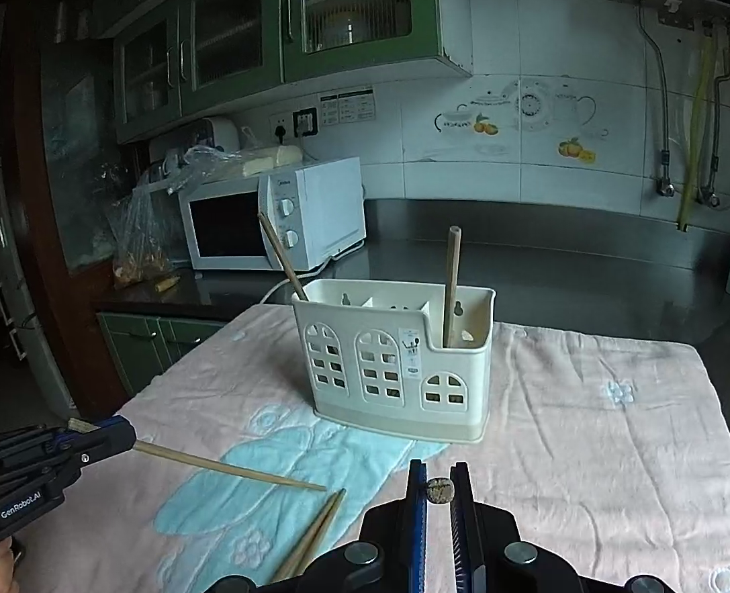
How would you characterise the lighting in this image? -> Rather dim and cool-toned.
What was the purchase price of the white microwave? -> The purchase price of the microwave cannot be determined from the photo.
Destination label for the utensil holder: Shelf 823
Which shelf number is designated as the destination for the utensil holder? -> The utensil holder is designated for shelf 823.
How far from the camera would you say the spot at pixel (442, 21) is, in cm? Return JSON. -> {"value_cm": 70.3}
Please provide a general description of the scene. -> The photo shows a kitchen with a pink and light blue cloth spread over a surface in the foreground. A pale plastic utensil holder stands on the cloth with wooden sticks in it, and further sticks lie nearby or are held by grippers. Behind it are a white microwave, green cabinets and a tiled wall.
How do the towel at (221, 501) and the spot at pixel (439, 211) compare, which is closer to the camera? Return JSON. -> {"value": "towel at (221, 501)"}
